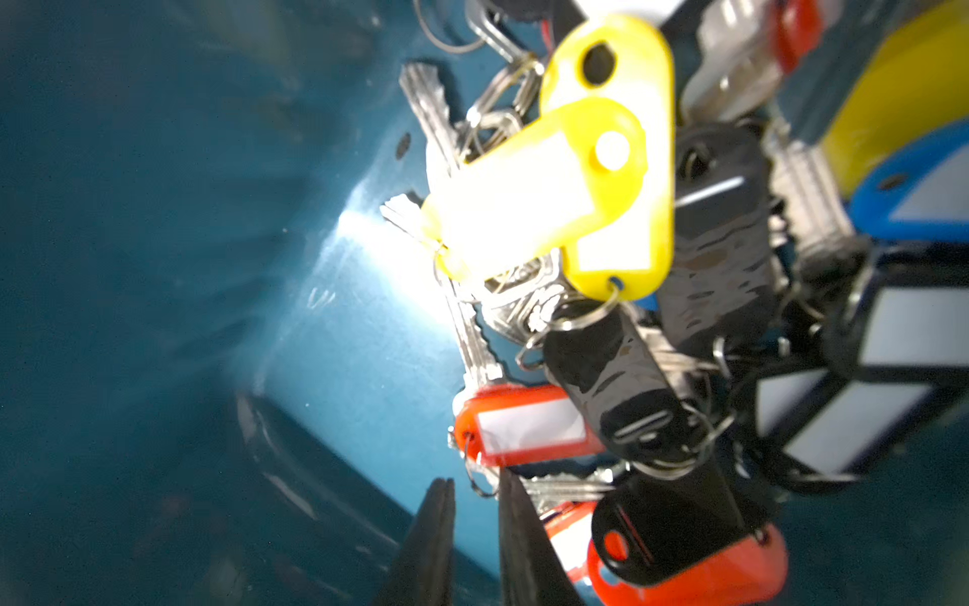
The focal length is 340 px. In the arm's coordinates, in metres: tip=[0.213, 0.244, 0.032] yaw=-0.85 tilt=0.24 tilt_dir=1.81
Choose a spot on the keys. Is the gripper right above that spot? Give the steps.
Keys: pixel (520, 309)
Going straight down, the gripper lands at: (487, 465)
Offset right in the picture ≈ 0.008 m
Offset up in the picture ≈ 0.048 m
Picture right, in the arm's axes = (cos(yaw), sin(yaw)) = (cos(-0.85), sin(-0.85)) = (0.660, -0.751)
Picture up, in the arm's axes = (-sin(yaw), cos(yaw)) = (0.751, 0.660)
Move = offset right × picture right + offset up × picture up = 0.008 × (0.660, -0.751) + 0.048 × (0.751, 0.660) = (0.041, 0.026) m
Target = tip + move = (0.213, 0.244) + (0.041, 0.026) = (0.254, 0.270) m
Distance to move = √(0.041² + 0.026²) = 0.049 m
Lined up (within 0.02 m)? 0.049 ≥ 0.02, so no
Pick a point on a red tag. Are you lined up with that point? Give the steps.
Red tag: pixel (525, 424)
Going straight down, the gripper lands at: (487, 465)
Offset right in the picture ≈ 0.011 m
Offset up in the picture ≈ 0.016 m
Picture right, in the arm's axes = (cos(yaw), sin(yaw)) = (cos(-0.85), sin(-0.85)) = (0.660, -0.751)
Picture up, in the arm's axes = (-sin(yaw), cos(yaw)) = (0.751, 0.660)
Move = offset right × picture right + offset up × picture up = 0.011 × (0.660, -0.751) + 0.016 × (0.751, 0.660) = (0.019, 0.002) m
Target = tip + move = (0.213, 0.244) + (0.019, 0.002) = (0.232, 0.246) m
Distance to move = √(0.019² + 0.002²) = 0.019 m
Lined up (within 0.02 m)? 0.019 < 0.02, so yes
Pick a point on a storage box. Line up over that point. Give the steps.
Storage box: pixel (157, 210)
Going straight down, the gripper lands at: (487, 465)
Offset right in the picture ≈ -0.047 m
Offset up in the picture ≈ 0.074 m
Picture right, in the arm's axes = (cos(yaw), sin(yaw)) = (cos(-0.85), sin(-0.85)) = (0.660, -0.751)
Picture up, in the arm's axes = (-sin(yaw), cos(yaw)) = (0.751, 0.660)
Move = offset right × picture right + offset up × picture up = -0.047 × (0.660, -0.751) + 0.074 × (0.751, 0.660) = (0.025, 0.084) m
Target = tip + move = (0.213, 0.244) + (0.025, 0.084) = (0.238, 0.328) m
Distance to move = √(0.025² + 0.084²) = 0.088 m
Lined up already (within 0.02 m)? 0.088 ≥ 0.02, so no
